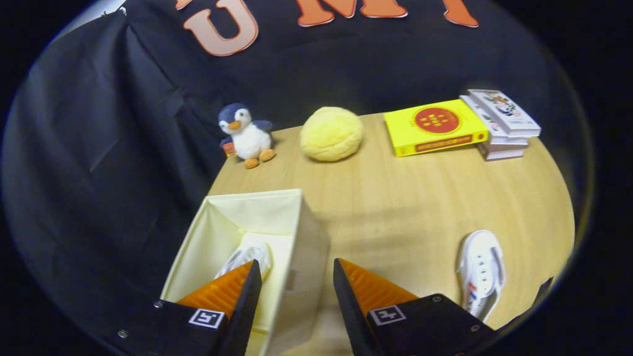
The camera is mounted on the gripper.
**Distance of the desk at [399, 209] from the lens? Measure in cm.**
38.3 cm

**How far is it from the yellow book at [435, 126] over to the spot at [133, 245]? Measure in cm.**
120.7 cm

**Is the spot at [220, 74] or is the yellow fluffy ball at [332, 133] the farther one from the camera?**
the spot at [220, 74]

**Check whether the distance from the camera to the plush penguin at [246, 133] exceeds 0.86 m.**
no

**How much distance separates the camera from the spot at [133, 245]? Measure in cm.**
57.6 cm

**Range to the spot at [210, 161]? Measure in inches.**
38.8 in

